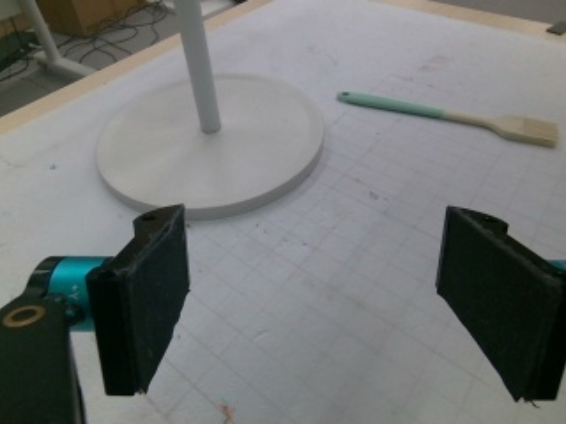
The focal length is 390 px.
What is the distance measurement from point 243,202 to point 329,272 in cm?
8.5

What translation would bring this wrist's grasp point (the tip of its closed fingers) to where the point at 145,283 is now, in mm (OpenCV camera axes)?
(-35, 7, -39)

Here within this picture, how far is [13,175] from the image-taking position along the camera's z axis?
0.335 meters

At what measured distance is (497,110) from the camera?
1.248ft

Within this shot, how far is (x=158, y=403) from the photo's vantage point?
20.3 centimetres

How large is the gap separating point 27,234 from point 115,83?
0.746 feet

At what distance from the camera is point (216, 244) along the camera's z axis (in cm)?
27.5

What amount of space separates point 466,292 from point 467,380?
14.5cm

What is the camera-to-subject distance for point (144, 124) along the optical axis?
1.187ft

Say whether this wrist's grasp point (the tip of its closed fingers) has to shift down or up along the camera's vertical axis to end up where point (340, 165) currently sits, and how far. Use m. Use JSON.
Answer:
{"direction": "up", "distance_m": 0.047}

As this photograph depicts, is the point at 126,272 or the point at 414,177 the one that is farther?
the point at 414,177

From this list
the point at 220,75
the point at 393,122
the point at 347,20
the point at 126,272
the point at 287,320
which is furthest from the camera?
the point at 347,20

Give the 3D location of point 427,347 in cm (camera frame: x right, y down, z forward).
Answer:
(8.2, 7.8, 22.1)

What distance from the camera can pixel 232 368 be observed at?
0.215 metres

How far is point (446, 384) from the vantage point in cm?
20.7

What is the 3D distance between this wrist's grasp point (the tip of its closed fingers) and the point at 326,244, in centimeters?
16.2

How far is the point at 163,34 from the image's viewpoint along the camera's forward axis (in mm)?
1992

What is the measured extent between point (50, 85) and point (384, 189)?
6.017ft

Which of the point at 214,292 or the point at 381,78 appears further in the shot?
the point at 381,78

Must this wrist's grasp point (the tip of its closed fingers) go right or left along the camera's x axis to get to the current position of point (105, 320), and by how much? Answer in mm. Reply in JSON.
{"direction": "left", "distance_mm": 40}

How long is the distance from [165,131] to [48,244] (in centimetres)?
13.9

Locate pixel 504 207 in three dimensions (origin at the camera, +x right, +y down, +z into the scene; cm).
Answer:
(16.8, -0.3, 29.2)

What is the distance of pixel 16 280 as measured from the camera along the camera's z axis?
259 mm

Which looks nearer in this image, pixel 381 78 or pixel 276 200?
pixel 276 200

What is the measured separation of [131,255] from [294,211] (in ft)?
0.735

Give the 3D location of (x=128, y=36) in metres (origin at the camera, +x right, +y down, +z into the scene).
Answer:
(-0.811, -0.922, 1.984)

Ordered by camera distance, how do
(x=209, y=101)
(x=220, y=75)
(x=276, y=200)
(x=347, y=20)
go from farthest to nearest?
(x=347, y=20) > (x=220, y=75) > (x=209, y=101) > (x=276, y=200)
